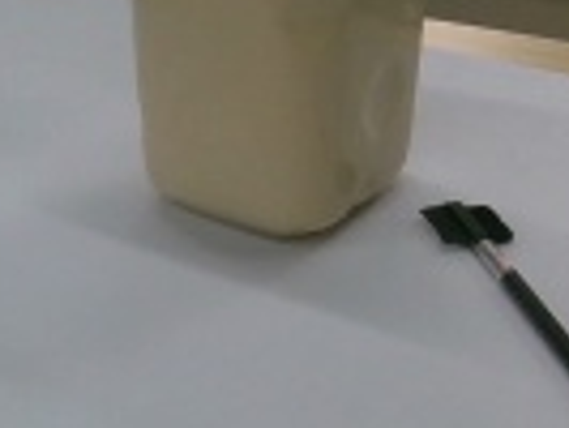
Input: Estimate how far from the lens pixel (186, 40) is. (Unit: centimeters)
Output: 31.8 centimeters
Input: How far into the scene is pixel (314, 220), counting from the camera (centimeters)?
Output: 33.3 centimeters
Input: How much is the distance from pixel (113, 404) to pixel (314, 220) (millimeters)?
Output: 106 millimeters
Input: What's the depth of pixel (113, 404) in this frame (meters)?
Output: 0.263 meters
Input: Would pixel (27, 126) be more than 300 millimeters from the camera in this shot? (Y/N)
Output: Y
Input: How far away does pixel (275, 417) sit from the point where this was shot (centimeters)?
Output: 26.1 centimeters
